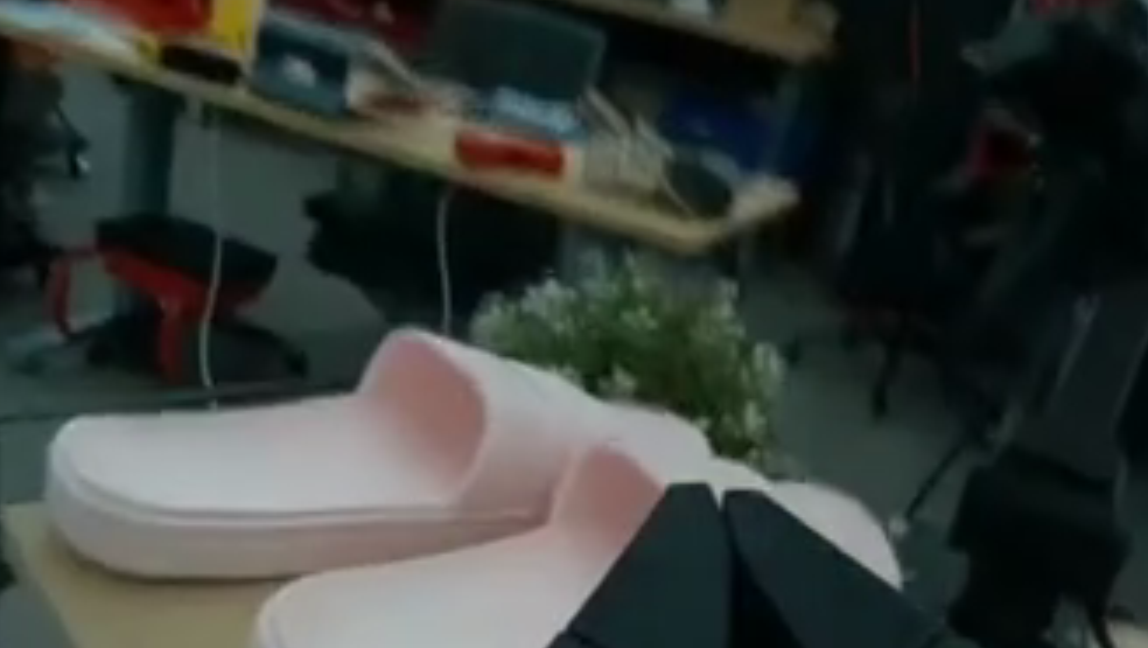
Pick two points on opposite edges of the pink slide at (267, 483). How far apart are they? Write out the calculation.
Physical size ≈ 18.6 cm
Opposite edges: (67, 539), (587, 396)
Apparent size = √((587 - 67)² + (539 - 396)²) = 539 px
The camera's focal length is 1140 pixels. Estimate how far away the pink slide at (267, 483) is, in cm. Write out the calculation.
Distance = focal length · physical size / apparent size = 1140 · 18.6 / 539 = 39.3 cm
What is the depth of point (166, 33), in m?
2.428
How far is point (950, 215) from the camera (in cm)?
59.3
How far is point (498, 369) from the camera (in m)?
0.441
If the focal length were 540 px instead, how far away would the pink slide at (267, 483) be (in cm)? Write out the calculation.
Distance = focal length · physical size / apparent size = 540 · 18.6 / 539 = 18.6 cm
